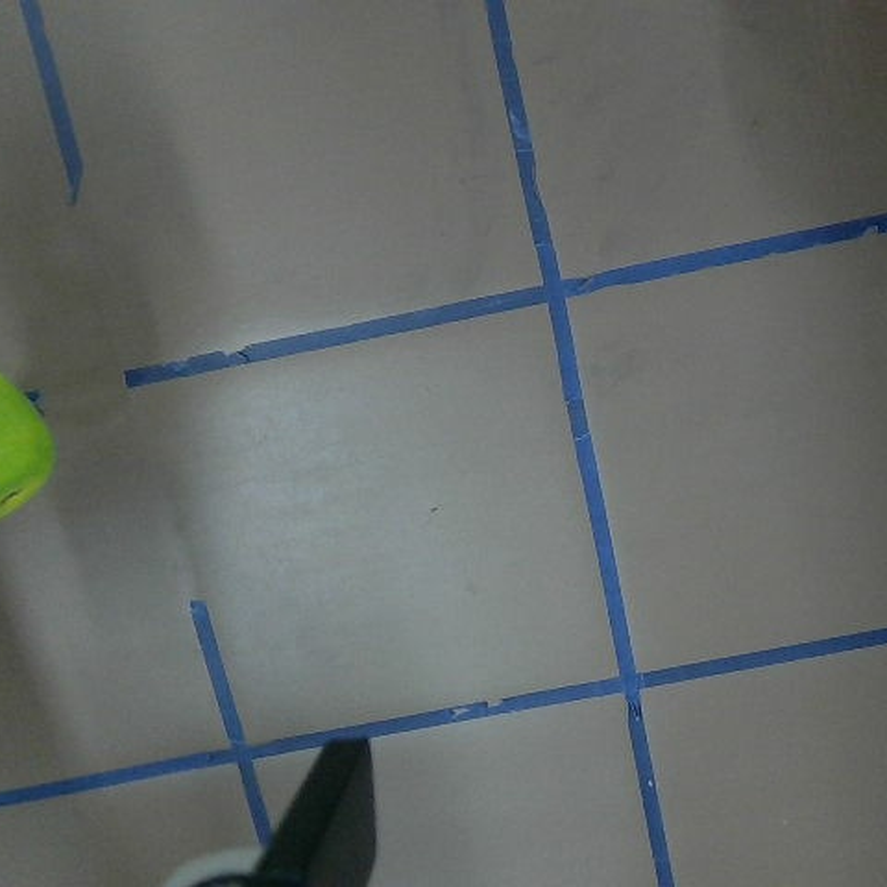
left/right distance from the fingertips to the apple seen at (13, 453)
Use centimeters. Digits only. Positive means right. -28.1
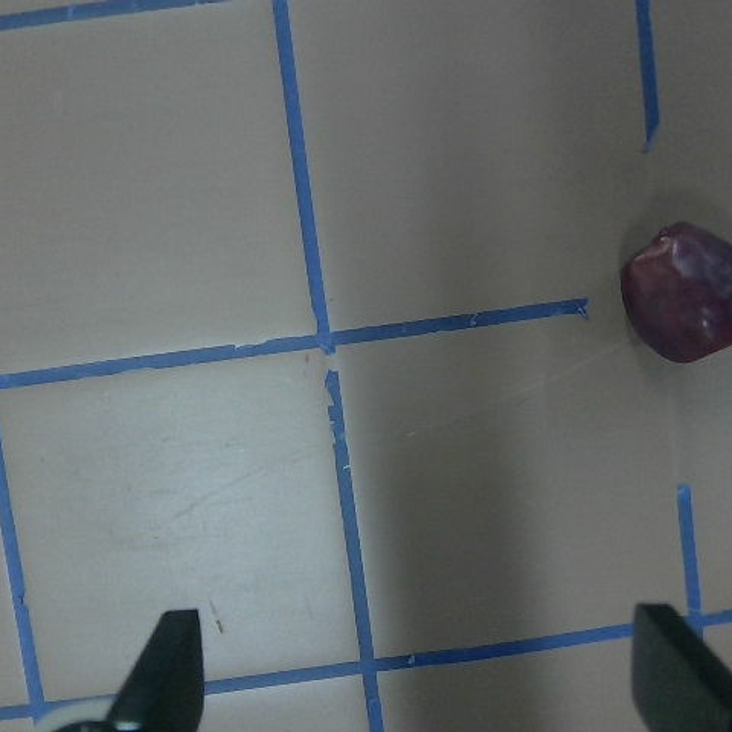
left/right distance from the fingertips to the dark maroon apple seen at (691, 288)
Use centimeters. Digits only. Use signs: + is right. 19.2
